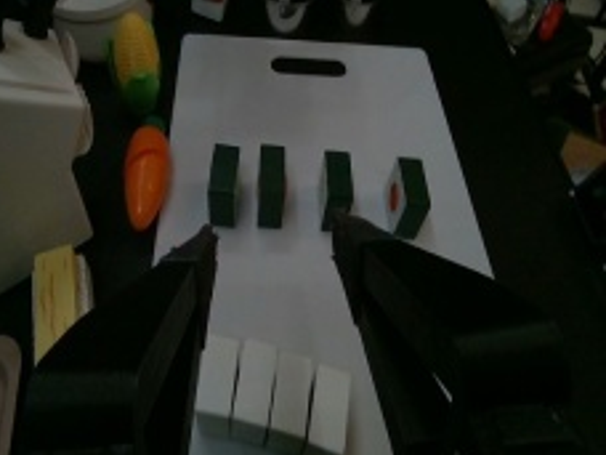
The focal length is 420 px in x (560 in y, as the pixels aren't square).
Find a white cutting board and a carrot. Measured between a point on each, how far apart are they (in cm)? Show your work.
White cutting board: pixel (283, 288), depth: about 32.9 cm
Carrot: pixel (150, 158), depth: about 34.1 cm
Difference across the image: about 13.3 cm
Depth difference = 34.1 - 32.9 = 1.2 cm
Straight-line distance = sqrt(difference across the image^2 + depth difference^2) = sqrt(13.3^2 + 1.2^2) = 13.4 cm
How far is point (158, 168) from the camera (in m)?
0.341
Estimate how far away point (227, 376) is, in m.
0.254
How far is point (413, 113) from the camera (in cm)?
43.0
